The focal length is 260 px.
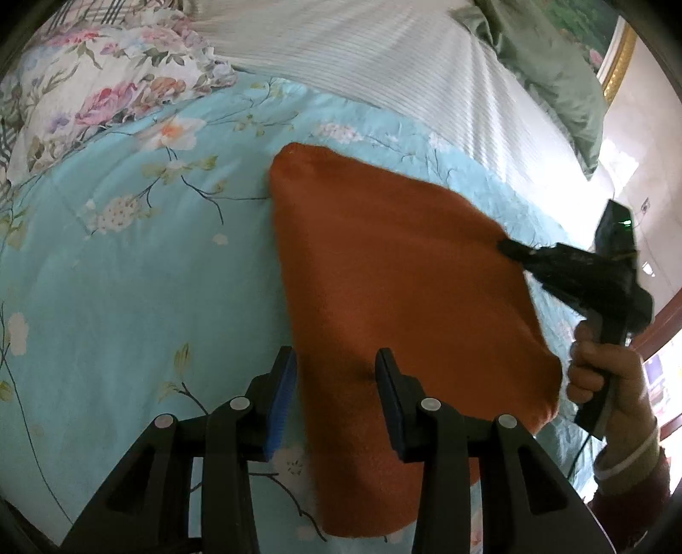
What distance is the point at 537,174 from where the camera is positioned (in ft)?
1.67

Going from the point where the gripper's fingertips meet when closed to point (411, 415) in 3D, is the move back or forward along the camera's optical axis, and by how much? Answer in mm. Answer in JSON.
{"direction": "back", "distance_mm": 55}

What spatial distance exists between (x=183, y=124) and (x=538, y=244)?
647 millimetres

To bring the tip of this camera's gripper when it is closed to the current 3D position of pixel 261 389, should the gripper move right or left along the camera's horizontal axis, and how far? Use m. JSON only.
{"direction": "left", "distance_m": 0.026}

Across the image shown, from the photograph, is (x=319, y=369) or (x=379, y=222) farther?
(x=379, y=222)

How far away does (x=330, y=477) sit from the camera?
0.10 meters

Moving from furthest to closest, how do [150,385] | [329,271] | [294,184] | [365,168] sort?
[365,168], [294,184], [329,271], [150,385]

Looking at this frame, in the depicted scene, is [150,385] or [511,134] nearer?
[150,385]

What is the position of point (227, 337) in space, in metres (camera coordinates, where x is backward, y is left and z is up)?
(-0.148, 0.065, -0.031)

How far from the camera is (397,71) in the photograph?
374mm

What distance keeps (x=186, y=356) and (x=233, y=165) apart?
205 mm

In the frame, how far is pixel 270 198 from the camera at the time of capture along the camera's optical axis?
0.768 ft

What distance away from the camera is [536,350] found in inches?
6.82

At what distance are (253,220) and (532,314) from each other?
0.880 feet

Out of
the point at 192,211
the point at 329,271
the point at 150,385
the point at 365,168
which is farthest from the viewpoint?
the point at 365,168

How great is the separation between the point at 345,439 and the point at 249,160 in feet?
0.91

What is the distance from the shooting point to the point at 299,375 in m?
0.13

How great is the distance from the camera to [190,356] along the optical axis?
13.2 cm

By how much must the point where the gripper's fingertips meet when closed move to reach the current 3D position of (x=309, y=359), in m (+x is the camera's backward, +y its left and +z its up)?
(-0.002, 0.013, -0.003)

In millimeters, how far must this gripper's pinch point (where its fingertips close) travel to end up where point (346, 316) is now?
26

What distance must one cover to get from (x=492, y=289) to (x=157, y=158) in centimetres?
35.9

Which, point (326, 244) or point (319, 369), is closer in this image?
point (319, 369)

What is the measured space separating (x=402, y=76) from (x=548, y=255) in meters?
0.44

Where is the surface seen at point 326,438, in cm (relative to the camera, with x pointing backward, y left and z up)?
(-11.3, 0.4, -7.4)

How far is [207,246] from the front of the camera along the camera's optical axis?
0.18 m

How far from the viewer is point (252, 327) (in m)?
0.16

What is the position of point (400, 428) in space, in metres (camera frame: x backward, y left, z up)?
(-0.073, -0.021, -0.045)
